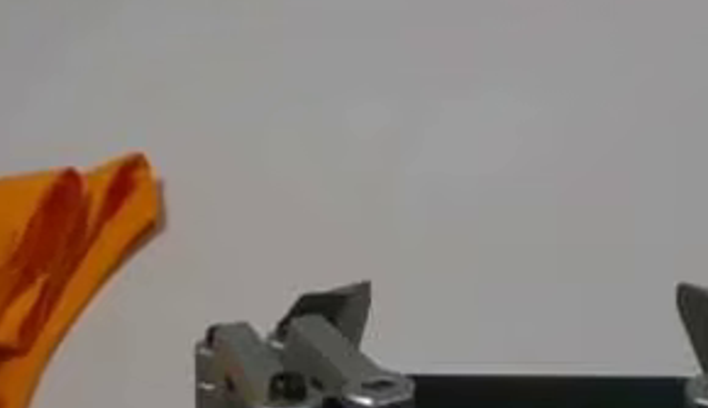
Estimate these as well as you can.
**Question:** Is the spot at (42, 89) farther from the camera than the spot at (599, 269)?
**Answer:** yep

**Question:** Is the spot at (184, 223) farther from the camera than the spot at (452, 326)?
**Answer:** yep

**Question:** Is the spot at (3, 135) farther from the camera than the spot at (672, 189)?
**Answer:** yep

